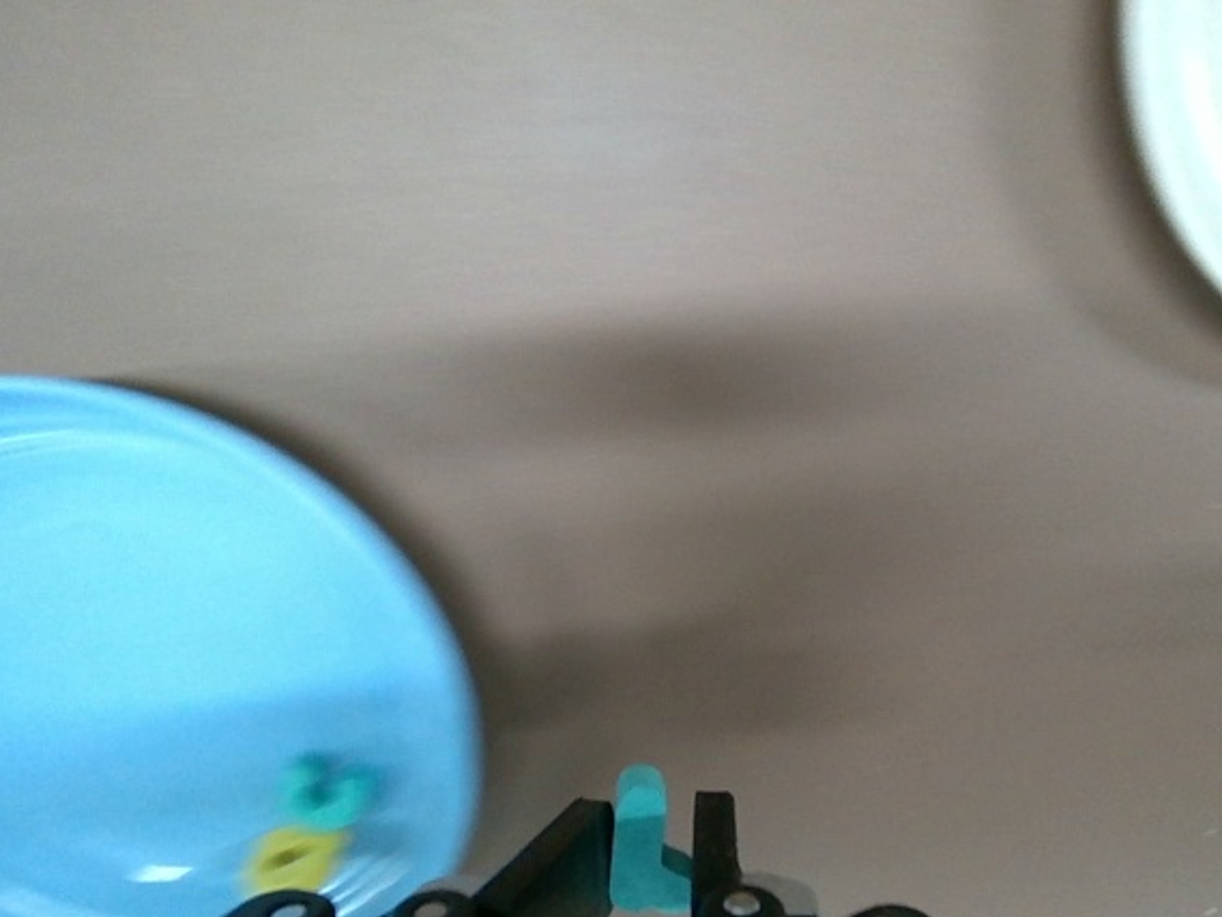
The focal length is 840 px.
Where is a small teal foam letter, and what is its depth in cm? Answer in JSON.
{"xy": [638, 840], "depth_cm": 15.6}
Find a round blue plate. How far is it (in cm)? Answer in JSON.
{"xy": [129, 626], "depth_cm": 22.7}
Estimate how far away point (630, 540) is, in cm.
23.8
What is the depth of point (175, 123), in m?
0.197
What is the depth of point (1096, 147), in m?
0.217
